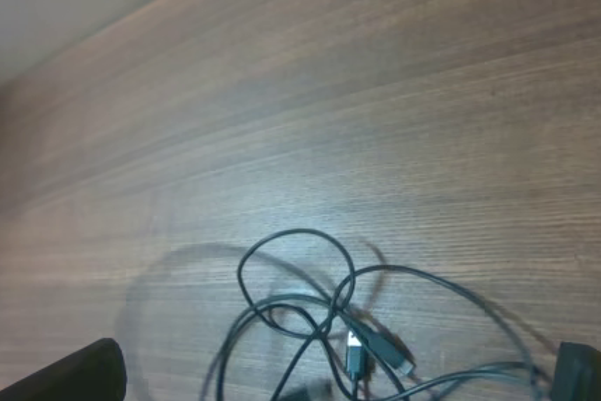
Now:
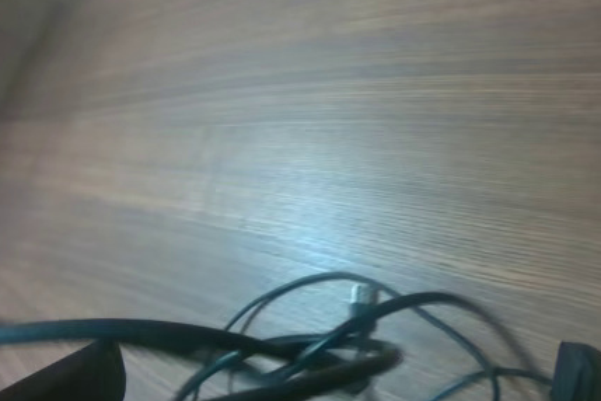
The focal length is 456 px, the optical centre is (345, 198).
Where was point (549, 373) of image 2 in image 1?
[517, 356]
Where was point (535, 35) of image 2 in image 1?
[434, 36]
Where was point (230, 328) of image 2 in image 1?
[209, 384]
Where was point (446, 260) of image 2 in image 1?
[398, 267]
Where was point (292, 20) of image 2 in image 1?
[212, 68]
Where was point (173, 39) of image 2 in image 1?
[104, 111]
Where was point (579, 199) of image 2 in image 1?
[504, 181]
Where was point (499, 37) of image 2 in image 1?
[403, 44]
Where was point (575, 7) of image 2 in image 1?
[463, 3]
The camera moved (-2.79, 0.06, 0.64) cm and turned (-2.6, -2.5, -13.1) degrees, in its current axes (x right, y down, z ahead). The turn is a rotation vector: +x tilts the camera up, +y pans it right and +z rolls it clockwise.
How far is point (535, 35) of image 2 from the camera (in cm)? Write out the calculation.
Same point in image 1: (434, 36)
Lens distortion: small
With the camera's turn undone = (434, 36) rotated by (2.6, 2.5, 13.1) degrees = (494, 38)
Shift in x = 494 - 535 = -41 px
Pixels from centre = 494 - 345 = 149 px
Depth = (focal length × move right - pixels from centre × move ahead) / shift = (456 × (-2.79) - 149 × 0.64) / (-41) = (-1272.24 - 95.36) / (-41) = -1367.6 / (-41) = 33.4 cm
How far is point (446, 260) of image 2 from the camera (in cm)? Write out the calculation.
Same point in image 1: (398, 267)
Lens distortion: small
With the camera's turn undone = (398, 267) rotated by (2.6, 2.5, 13.1) degrees = (403, 259)
Shift in x = 403 - 446 = -43 px
Pixels from centre = 403 - 345 = 58 px
Depth = (focal length × move right - pixels from centre × move ahead) / shift = (456 × (-2.79) - 58 × 0.64) / (-43) = (-1272.24 - 37.12) / (-43) = -1309.36 / (-43) = 30.5 cm
